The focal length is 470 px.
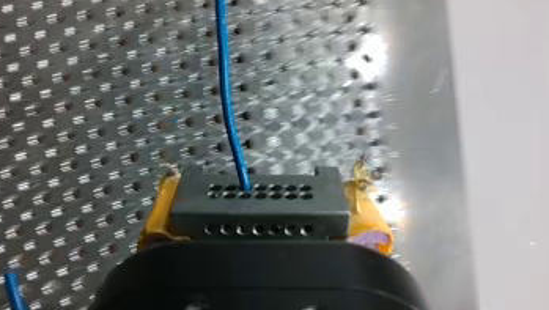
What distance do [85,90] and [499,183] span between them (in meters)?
0.300

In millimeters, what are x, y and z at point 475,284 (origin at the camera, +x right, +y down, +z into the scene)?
(143, 92, 339)

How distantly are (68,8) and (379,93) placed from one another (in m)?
0.224

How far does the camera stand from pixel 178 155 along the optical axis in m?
0.323

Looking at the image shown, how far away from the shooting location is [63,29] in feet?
1.050

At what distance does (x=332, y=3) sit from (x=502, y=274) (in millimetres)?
231

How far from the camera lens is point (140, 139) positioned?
0.322m

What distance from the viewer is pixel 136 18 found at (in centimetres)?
32.5

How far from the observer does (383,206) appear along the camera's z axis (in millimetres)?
336

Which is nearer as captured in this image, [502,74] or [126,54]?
[126,54]

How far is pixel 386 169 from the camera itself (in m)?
0.337

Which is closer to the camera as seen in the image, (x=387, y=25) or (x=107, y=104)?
(x=107, y=104)

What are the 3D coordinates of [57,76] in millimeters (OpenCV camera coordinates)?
(-148, -54, 320)

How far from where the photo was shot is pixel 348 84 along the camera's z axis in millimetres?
337

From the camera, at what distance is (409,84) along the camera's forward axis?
341mm

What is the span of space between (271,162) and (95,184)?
121 mm

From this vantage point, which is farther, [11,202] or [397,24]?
[397,24]
